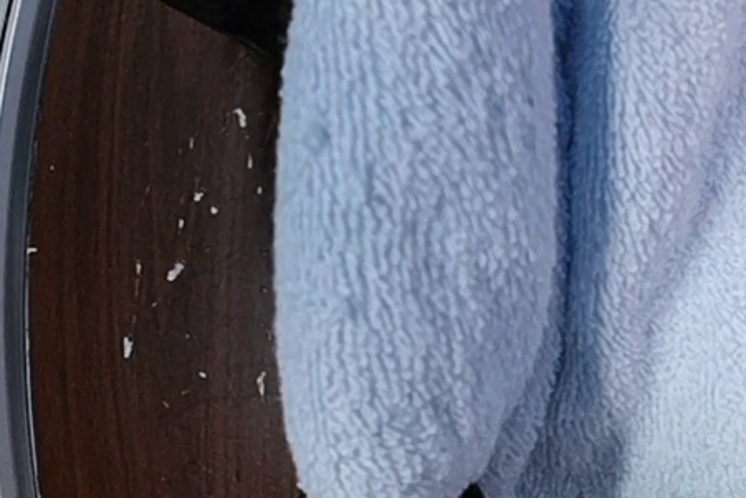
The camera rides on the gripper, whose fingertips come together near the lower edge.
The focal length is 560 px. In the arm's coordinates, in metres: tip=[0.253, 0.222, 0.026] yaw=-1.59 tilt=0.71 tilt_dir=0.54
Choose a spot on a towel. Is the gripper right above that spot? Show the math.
Towel: at (591, 194)
Going straight down, the gripper lands at: (432, 445)
Error right in the picture ≈ 0.036 m
Error up in the picture ≈ 0.049 m
Picture right, in the arm's axes = (cos(yaw), sin(yaw)) = (cos(-1.59), sin(-1.59)) = (-0.019, -1.000)
Picture up, in the arm's axes = (-sin(yaw), cos(yaw)) = (1.000, -0.019)
Move = error right × picture right + error up × picture up = 0.036 × (-0.019, -1.000) + 0.049 × (1.000, -0.019) = (0.048, -0.037) m
Goal = tip + move = (0.253, 0.222) + (0.048, -0.037) = (0.301, 0.185) m
Distance to move = √(0.048² + (-0.037)²) = 0.061 m
Lined up (within 0.02 m)? 0.061 ≥ 0.02, so no
